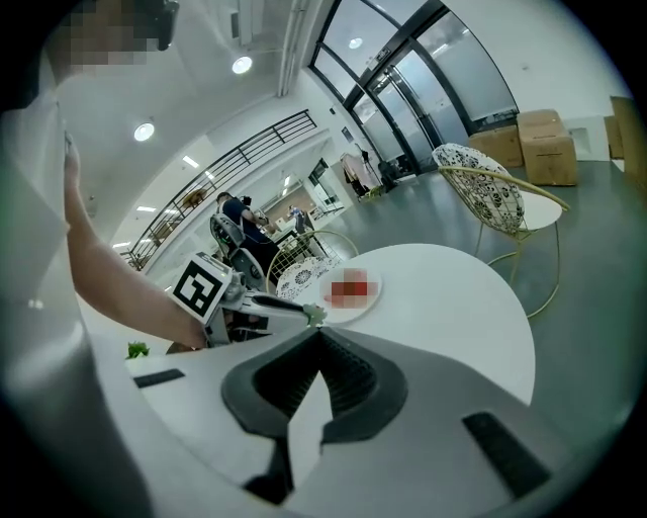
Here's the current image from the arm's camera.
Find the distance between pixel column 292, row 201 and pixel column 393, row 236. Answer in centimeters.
The distance is about 426.8 centimeters.

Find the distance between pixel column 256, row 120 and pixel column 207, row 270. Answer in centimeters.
The distance is about 589.1 centimeters.

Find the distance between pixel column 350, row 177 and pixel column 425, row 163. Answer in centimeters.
The distance is about 204.0 centimeters.

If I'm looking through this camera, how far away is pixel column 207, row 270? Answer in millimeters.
It's roughly 174 millimeters from the lens.

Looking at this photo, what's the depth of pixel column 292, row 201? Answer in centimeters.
Roughly 532.1 centimeters.

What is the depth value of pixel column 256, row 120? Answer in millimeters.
The camera is 3689 millimeters from pixel column 256, row 120.

